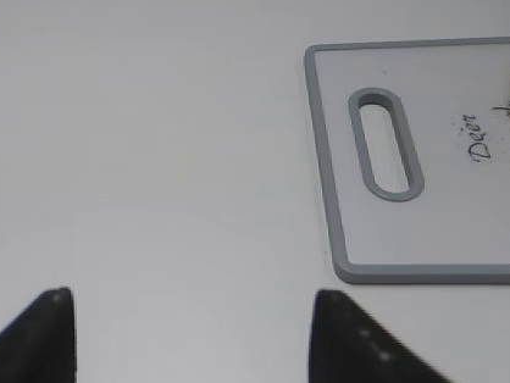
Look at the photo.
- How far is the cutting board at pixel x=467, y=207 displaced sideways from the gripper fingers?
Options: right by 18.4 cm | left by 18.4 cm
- right by 18.4 cm
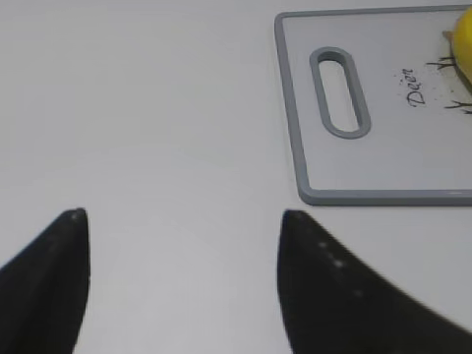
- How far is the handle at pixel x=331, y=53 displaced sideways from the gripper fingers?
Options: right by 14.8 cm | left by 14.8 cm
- right by 14.8 cm
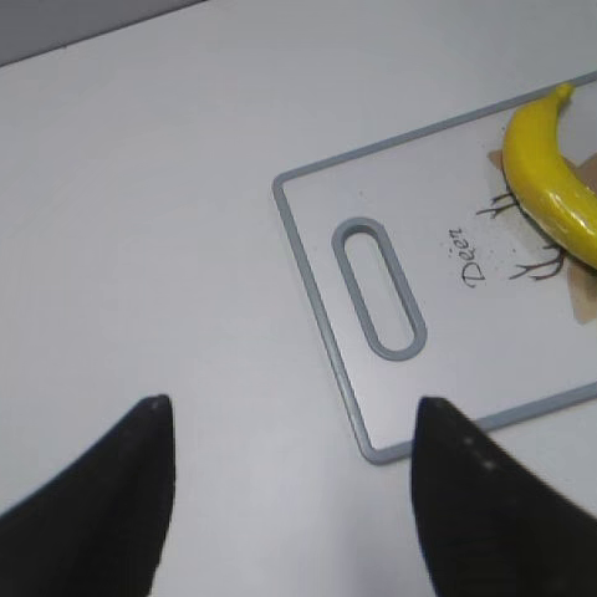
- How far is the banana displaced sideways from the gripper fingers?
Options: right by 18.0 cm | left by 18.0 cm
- right by 18.0 cm
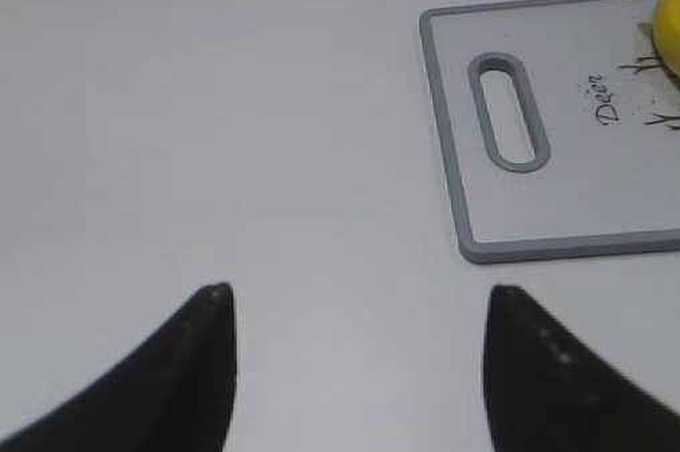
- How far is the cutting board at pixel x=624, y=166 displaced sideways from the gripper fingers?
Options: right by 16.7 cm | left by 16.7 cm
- right by 16.7 cm
